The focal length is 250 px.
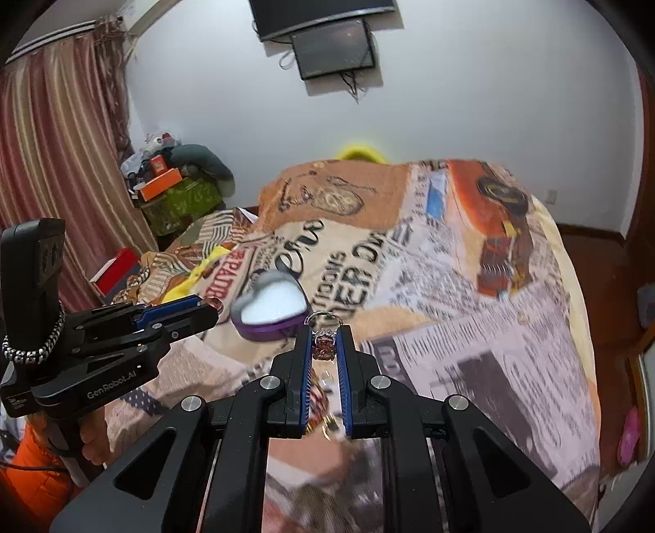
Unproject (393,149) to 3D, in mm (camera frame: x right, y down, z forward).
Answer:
(407, -671, 1233)

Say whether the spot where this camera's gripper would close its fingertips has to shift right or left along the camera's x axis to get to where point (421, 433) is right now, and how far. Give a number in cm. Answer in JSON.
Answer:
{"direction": "right", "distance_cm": 2.7}

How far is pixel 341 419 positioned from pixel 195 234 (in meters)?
1.14

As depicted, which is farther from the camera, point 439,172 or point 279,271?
point 439,172

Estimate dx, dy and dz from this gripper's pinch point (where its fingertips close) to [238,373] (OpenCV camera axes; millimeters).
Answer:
(-91, 76, 124)

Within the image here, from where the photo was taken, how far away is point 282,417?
0.07 meters

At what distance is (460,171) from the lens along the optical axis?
58.5 centimetres

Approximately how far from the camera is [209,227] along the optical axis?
3.546 ft

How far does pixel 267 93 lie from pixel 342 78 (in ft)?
1.49

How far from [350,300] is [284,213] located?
1.058 ft

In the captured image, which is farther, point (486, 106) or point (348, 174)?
point (486, 106)

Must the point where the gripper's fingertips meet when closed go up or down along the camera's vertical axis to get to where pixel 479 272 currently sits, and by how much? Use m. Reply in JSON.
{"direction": "up", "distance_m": 0.034}

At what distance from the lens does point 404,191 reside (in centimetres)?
64.8

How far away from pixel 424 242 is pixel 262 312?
0.949ft

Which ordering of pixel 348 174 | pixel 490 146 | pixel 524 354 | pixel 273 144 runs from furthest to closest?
1. pixel 273 144
2. pixel 490 146
3. pixel 348 174
4. pixel 524 354

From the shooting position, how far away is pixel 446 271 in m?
0.33

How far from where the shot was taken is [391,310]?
10.56 inches

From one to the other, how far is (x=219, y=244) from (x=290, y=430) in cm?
99.7

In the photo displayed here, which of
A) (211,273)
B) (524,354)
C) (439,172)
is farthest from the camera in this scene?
(439,172)

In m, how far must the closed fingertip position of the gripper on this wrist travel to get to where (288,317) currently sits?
0.16

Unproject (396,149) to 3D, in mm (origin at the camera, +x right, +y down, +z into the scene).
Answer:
(421, -669, 1226)

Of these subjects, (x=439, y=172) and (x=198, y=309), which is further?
(x=439, y=172)

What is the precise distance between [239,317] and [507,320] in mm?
343

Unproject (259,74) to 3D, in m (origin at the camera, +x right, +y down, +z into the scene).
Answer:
(-0.352, -1.148, 1.120)

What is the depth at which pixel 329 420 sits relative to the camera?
0.18m

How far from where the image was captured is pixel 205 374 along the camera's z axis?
25.3 cm

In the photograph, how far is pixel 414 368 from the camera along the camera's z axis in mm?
214
